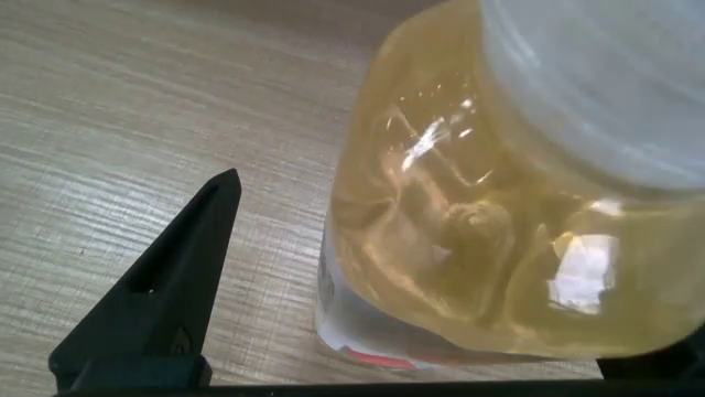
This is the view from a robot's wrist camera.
Input: Is the gap between the camera and the spot at (50, 167) smaller than 8 centimeters? Reply YES or NO.
Output: NO.
Input: Could you estimate how far the spot at (300, 309) is from the camera? Round it. Tell me briefly.
Output: That's 19 centimeters.
Input: what is distance between the spot at (20, 104) and the spot at (300, 309)
Round it. Tell me briefly.
Output: I'd say 20 centimeters.
Input: What depth would a depth sensor at the camera report for the spot at (199, 179)? Round it. Tell me briefly.
Output: I'd estimate 21 centimeters.
Input: Please identify which of the spot at (150, 205) and the spot at (105, 329) is nearest the camera. Tell me briefly.
Output: The spot at (105, 329) is closer to the camera.
Input: how far away is the spot at (20, 104) from the camera in this shot
Round it. Tell me briefly.
Output: Somewhere near 21 centimeters.
